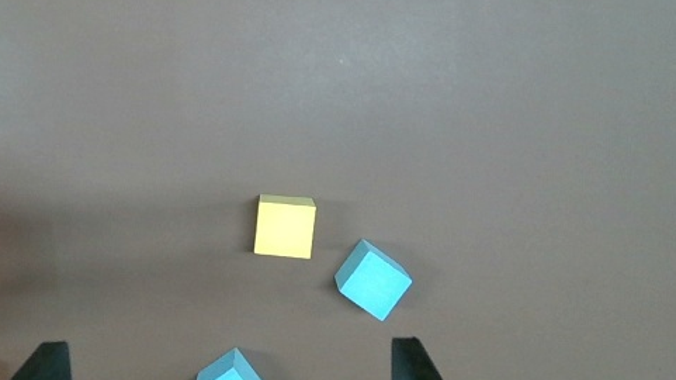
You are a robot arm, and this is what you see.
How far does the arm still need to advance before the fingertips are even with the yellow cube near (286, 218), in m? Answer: Around 0.433 metres
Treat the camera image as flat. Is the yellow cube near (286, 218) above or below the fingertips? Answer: Above
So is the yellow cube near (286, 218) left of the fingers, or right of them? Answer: Right
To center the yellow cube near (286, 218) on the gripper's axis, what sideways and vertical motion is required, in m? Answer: Right: 0.034 metres; down: 0.070 metres
